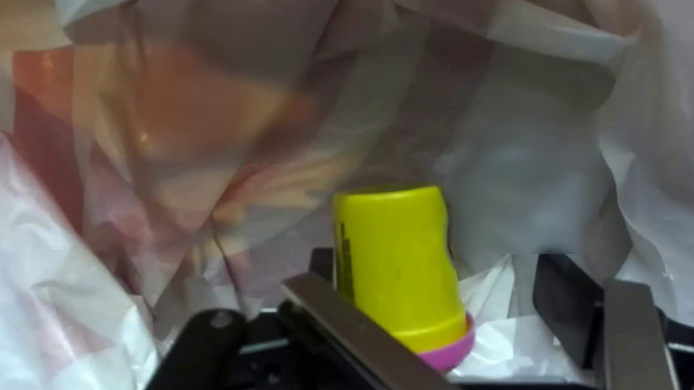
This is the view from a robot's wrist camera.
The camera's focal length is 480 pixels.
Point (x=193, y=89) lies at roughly 17.4 centimetres from the camera.
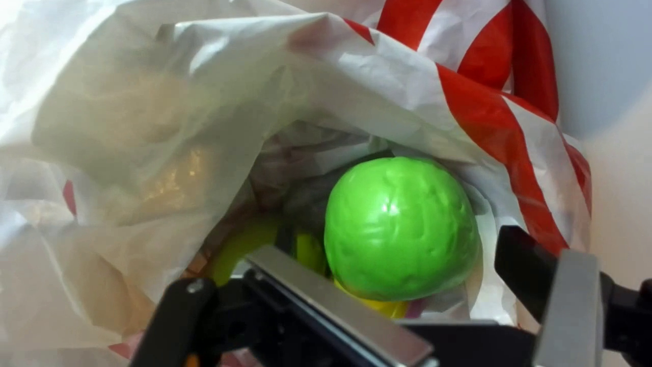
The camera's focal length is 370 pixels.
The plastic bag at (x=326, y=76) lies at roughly 14.4 centimetres from the camera.
